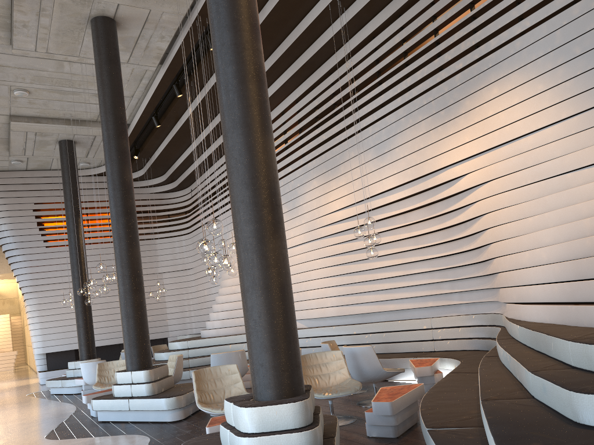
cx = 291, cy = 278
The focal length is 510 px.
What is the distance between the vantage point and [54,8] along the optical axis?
7354mm

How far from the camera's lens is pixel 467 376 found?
17.8 ft

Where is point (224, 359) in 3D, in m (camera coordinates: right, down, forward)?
(-1.05, 1.29, 8.06)

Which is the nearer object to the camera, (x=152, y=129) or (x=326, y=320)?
(x=326, y=320)

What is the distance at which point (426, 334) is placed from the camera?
26.4 ft

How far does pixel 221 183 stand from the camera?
13257mm

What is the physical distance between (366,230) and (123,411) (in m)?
4.60

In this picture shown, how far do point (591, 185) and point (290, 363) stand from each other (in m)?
3.45

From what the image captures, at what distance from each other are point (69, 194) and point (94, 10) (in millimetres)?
5633

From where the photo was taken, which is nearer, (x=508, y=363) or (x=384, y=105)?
(x=508, y=363)

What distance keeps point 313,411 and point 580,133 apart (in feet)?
12.5

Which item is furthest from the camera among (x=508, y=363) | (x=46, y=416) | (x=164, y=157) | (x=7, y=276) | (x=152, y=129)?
(x=7, y=276)

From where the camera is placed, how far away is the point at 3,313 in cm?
3218

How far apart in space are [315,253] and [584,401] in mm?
7035

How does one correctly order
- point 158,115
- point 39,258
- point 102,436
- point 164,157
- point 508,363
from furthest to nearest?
point 39,258, point 164,157, point 158,115, point 102,436, point 508,363

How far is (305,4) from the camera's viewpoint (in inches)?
299

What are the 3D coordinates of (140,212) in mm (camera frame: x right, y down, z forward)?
(-5916, -2553, 20118)

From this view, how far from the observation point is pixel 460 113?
6.27m

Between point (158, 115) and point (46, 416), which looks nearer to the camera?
point (46, 416)

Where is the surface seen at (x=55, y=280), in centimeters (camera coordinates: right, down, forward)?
(-685, 7, 1487)

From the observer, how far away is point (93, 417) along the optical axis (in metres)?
8.07

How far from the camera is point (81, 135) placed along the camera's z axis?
1218 centimetres

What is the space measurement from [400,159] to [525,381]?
4443 millimetres
